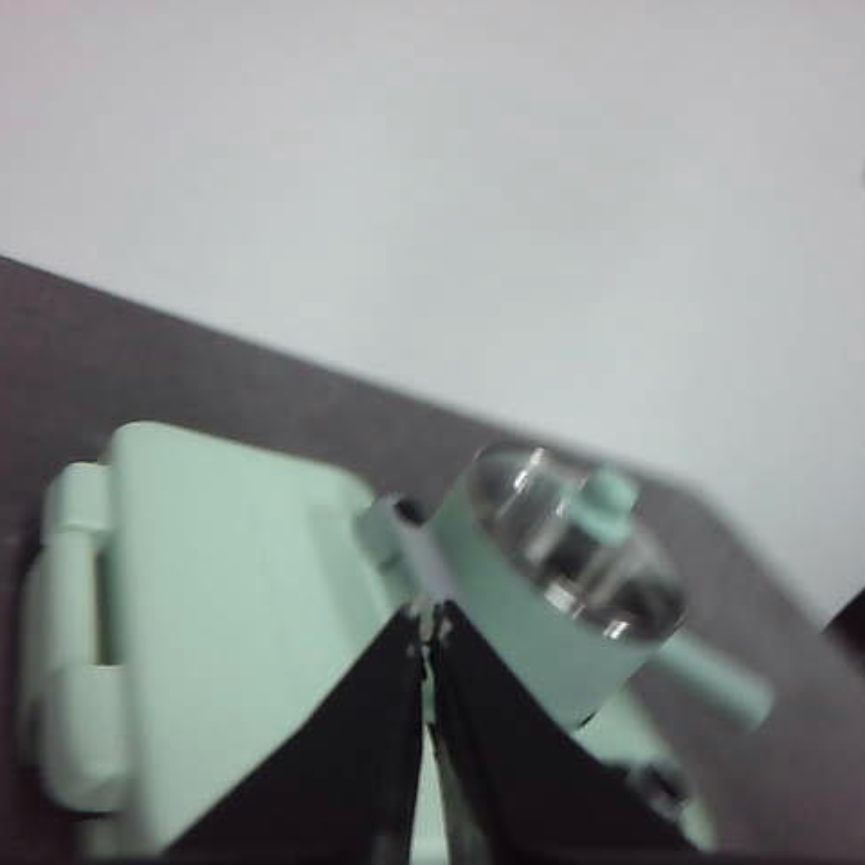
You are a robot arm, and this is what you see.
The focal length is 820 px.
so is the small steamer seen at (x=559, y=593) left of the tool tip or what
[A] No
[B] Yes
A
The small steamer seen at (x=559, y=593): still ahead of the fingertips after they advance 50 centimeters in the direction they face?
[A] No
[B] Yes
A
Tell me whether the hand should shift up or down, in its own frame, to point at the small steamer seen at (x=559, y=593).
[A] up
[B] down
B
